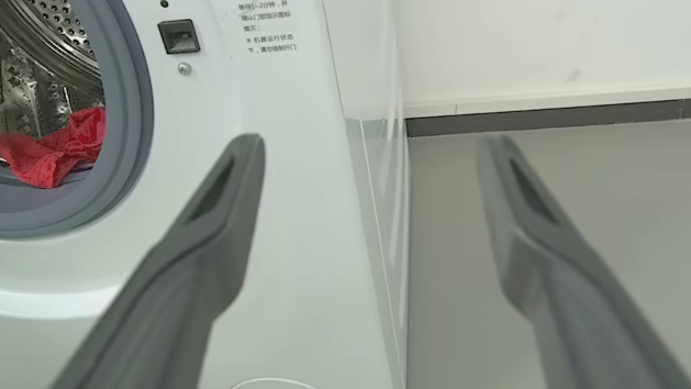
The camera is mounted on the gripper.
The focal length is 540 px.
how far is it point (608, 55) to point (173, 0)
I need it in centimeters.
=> 79.9
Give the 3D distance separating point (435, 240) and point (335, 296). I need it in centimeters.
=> 40.6
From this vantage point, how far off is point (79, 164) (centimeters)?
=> 53.2
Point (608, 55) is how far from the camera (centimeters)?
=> 88.4
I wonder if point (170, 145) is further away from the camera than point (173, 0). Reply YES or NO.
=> YES.
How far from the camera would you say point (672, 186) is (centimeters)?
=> 82.5
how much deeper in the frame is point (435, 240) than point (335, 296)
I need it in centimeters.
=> 38.0
